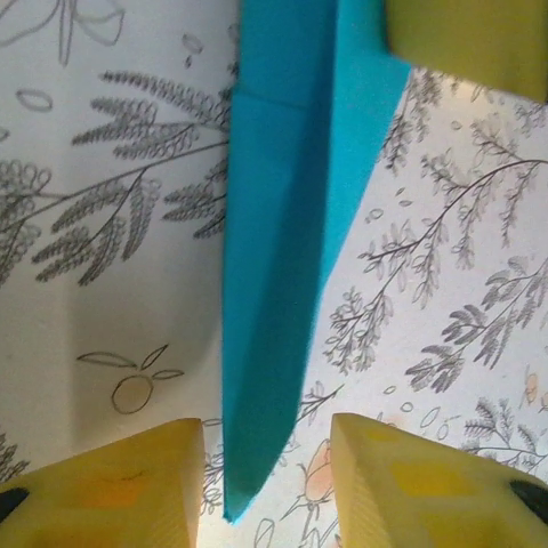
Straight-line range from the fingertips to the turquoise paper at (320, 86): 7.6 centimetres.
